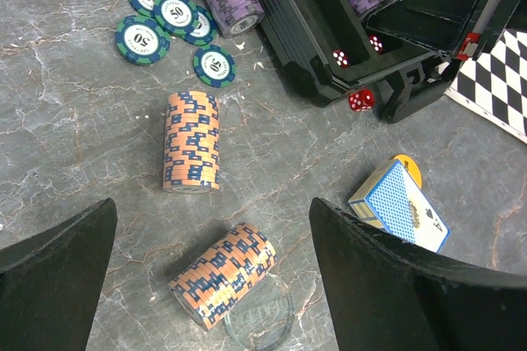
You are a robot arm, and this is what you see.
Q: How far ahead of the fingertips is the red die at <365, 100>, measured along the gripper's pointing direction?
A: 0.188 m
Q: Left/right offset of the red die at <365, 100> with respect to the end effector?
A: right 0.156 m
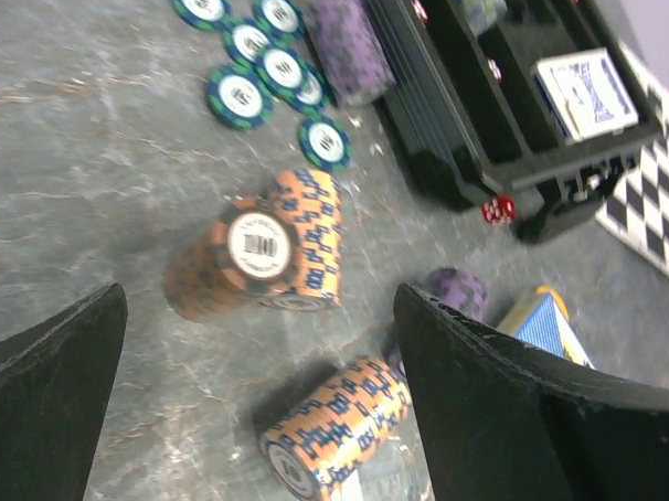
Q: How far ahead of the fingertips is the red die at <500, 213>, measured along the gripper's pointing direction?
A: 0.166 m
Q: Left/right offset of the orange chip roll at <325, 439> with respect to the end effector?
A: right 0.028 m
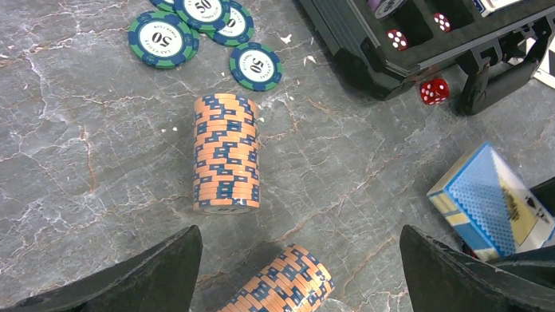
Q: How far ahead of the fingertips is the red die at <434, 91>, measured along the gripper's pointing direction?
A: 0.181 m
Q: Left/right offset of the red die at <434, 91> with respect to the end effector?
A: right 0.118 m
